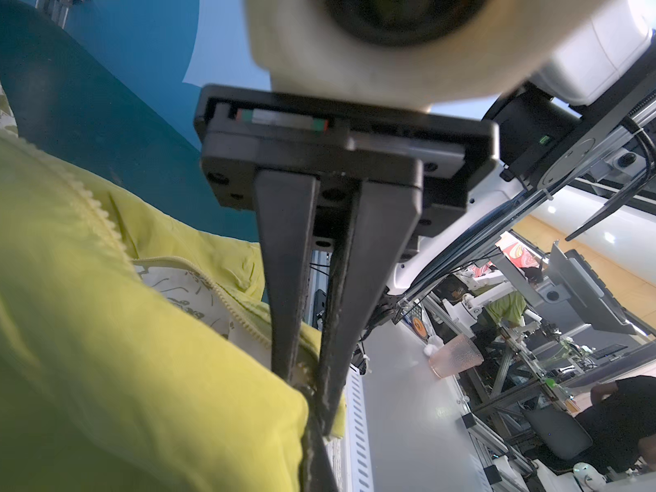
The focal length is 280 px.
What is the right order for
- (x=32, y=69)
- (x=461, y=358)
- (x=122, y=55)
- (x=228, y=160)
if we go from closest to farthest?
(x=228, y=160) → (x=32, y=69) → (x=122, y=55) → (x=461, y=358)

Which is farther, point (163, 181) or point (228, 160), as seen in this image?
point (163, 181)

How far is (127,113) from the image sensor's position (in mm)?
488

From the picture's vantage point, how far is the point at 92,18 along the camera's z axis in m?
0.53

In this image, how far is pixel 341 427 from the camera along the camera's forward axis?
0.10 meters

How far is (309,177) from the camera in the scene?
0.09 meters

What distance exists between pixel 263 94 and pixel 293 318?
0.231 feet

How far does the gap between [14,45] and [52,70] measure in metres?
0.04

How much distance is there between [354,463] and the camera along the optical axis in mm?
335

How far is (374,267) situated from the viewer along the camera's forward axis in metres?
0.09

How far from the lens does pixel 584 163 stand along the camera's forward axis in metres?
0.35

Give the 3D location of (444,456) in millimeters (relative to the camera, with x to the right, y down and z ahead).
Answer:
(217, 371, 516)

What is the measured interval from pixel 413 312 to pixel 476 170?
0.91m

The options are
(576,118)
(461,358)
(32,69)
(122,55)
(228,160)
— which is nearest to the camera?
(228,160)

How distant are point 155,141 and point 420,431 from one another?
70.6 centimetres

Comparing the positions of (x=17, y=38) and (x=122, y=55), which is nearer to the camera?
(x=17, y=38)

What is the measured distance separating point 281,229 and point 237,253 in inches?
12.72

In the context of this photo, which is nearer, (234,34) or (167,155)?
(167,155)

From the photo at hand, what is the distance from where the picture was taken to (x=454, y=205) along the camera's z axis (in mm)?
107

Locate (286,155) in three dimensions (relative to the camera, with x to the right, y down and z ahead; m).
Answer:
(-0.014, -0.026, 0.089)

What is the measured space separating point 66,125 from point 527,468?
1.17m

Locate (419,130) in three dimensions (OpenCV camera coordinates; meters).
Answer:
(0.029, -0.034, 0.096)
